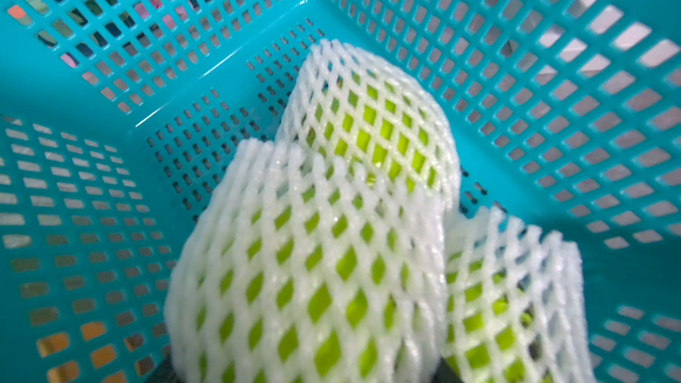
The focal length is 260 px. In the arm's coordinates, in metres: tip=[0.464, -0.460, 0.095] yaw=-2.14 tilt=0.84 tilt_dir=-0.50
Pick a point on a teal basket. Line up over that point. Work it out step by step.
Teal basket: at (125, 54)
Spot straight below the gripper: (318, 311)
Error right in the image: about -0.123 m
Error up in the image: about 0.149 m
Image right, in the arm's axes = (cos(yaw), sin(yaw)) = (cos(-2.14), sin(-2.14)) = (-0.539, -0.842)
Image up, in the arm's axes = (-sin(yaw), cos(yaw)) = (0.842, -0.539)
Move = error right * image right + error up * image up = -0.123 * (-0.539, -0.842) + 0.149 * (0.842, -0.539) = (0.192, 0.023) m
Target = tip + move = (0.464, -0.460) + (0.192, 0.023) = (0.656, -0.437) m
Distance to move = sqrt(0.192^2 + 0.023^2) = 0.193 m
Lined up before the move (within 0.02 m)? 0.193 >= 0.02, so no
